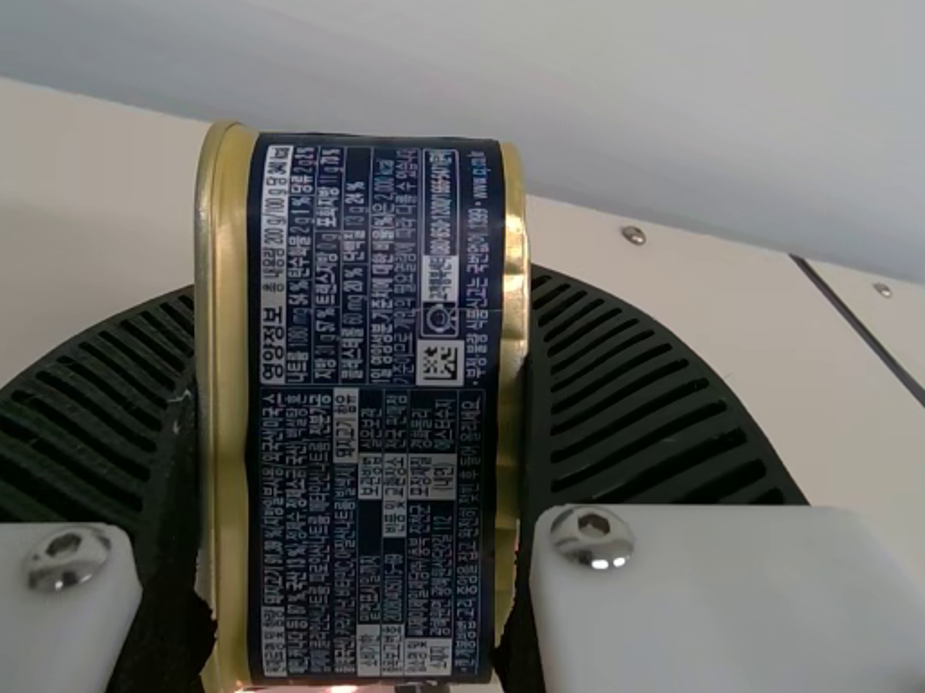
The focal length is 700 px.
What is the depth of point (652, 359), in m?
0.10
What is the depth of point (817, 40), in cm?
39.8
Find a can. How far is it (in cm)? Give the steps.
Location: (375, 402)
Edge pixels: (360, 137), (369, 682)
Span in the image = √((369 - 360)² + (682 - 137)²) = 545 px
Actual span ≈ 8.2 cm
Depth = focal length × actual span / span in the image = 700 × 8.2 / 545 = 10.5 cm
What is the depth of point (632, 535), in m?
0.07
